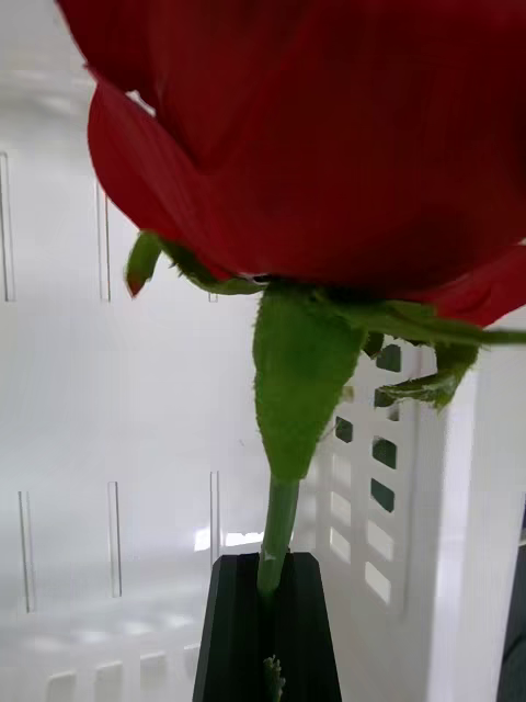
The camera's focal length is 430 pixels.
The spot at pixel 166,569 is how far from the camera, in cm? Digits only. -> 26.4
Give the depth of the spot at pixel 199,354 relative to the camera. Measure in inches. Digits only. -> 10.1
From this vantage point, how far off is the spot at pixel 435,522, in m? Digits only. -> 0.197
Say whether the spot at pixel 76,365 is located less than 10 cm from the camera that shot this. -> no
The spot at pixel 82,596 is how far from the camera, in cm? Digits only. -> 25.2
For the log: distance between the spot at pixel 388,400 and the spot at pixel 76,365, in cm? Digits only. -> 17.0
